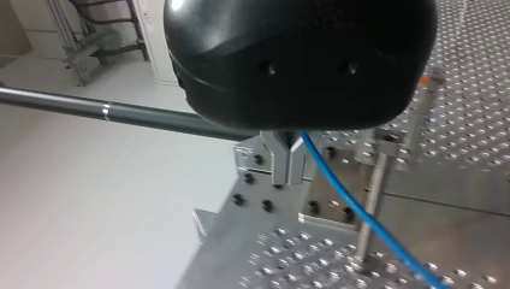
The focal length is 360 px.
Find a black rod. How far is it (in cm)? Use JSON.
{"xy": [138, 116], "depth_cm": 53.1}
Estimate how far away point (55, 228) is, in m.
1.272
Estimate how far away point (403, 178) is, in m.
0.356
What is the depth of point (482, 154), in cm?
37.4
